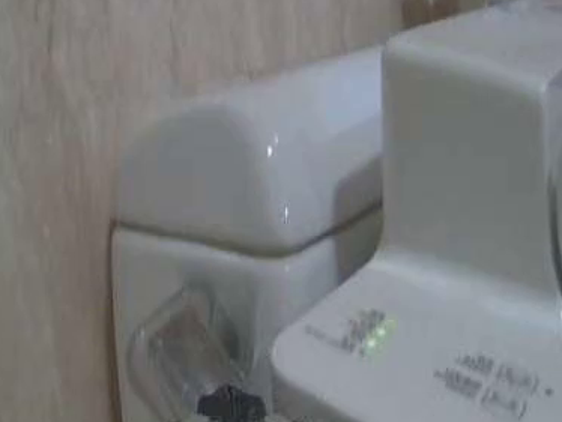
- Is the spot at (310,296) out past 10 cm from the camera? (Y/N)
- Y.
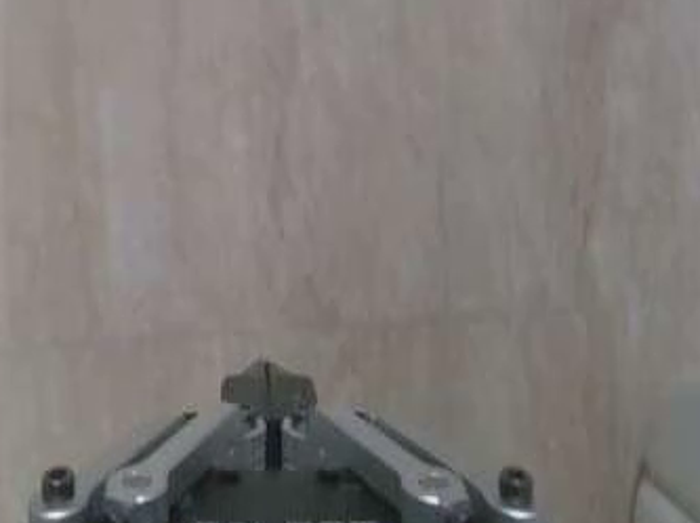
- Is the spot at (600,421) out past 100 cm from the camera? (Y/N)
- N.
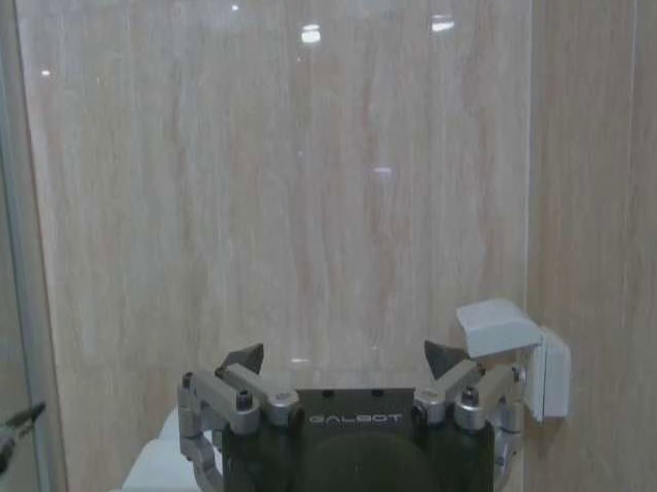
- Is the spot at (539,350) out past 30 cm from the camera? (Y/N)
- Y.
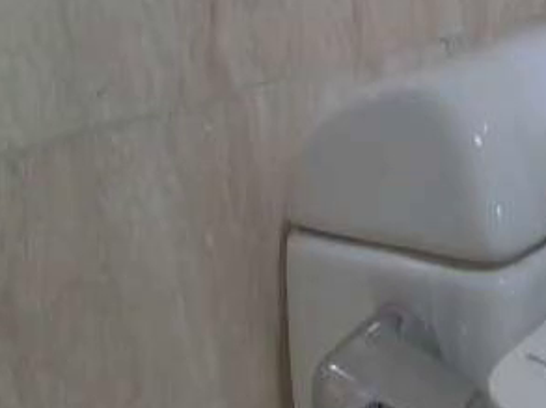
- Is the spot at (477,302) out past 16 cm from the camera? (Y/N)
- Y.
